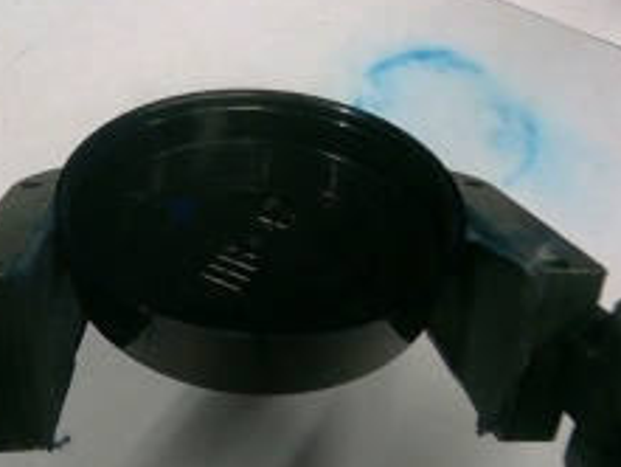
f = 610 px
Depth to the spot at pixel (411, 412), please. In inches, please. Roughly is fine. 5
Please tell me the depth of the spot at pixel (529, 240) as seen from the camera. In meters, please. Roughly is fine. 0.09
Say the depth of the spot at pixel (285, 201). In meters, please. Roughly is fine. 0.11
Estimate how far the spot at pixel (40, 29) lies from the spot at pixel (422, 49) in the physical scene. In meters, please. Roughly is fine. 0.11
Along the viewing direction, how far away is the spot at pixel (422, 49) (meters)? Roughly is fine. 0.18
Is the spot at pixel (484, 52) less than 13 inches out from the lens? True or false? true
